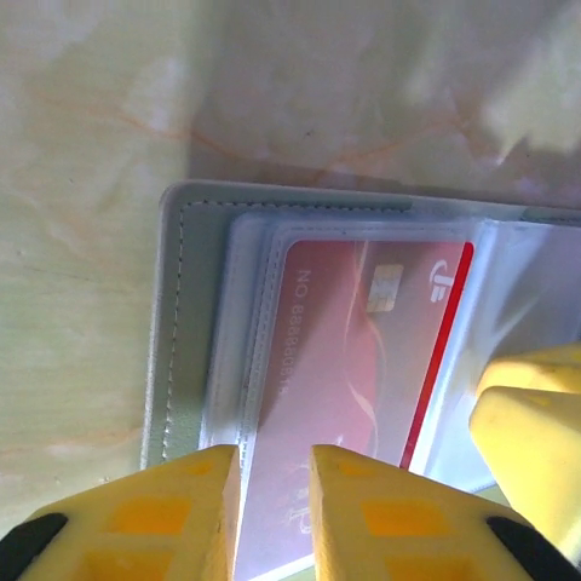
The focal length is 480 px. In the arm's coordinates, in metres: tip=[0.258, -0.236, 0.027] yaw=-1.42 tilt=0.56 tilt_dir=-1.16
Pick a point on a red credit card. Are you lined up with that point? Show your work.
Red credit card: pixel (354, 351)
Where the gripper would land: (257, 419)
Gap right in the image: about 0.024 m
Gap up in the image: about 0.010 m
Image right, in the arm's axes = (cos(yaw), sin(yaw)) = (cos(-1.42), sin(-1.42)) = (0.150, -0.989)
Image up, in the arm's axes = (-sin(yaw), cos(yaw)) = (0.989, 0.150)
Move = gap right * image right + gap up * image up = 0.024 * (0.150, -0.989) + 0.010 * (0.989, 0.150) = (0.013, -0.022) m
Target = tip + move = (0.258, -0.236) + (0.013, -0.022) = (0.271, -0.258) m
Length of the move = sqrt(0.013^2 + (-0.022)^2) = 0.026 m
Lined up (within 0.02 m)? 0.026 >= 0.02, so no
